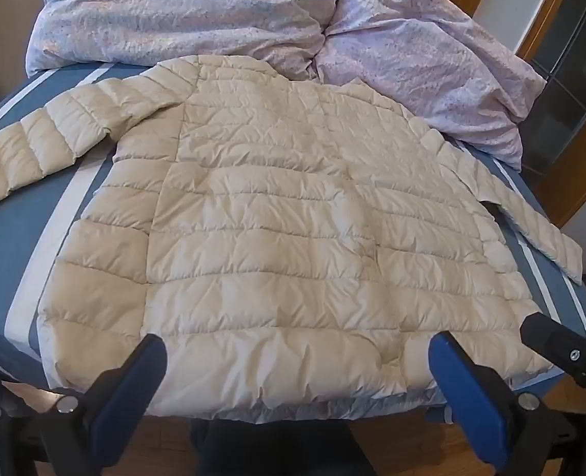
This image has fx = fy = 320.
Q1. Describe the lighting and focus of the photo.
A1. The scene is well lit and mostly in clear focus.

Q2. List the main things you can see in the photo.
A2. A cream quilted jacket, a bed with blue and white striped bedding, pale patterned pillows, a brown floor and blue and black gripper parts are in view.

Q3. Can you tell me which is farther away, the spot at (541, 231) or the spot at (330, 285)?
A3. The spot at (541, 231)

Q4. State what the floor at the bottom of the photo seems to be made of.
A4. The floor seems to be made of brown wood or a wood-look material.

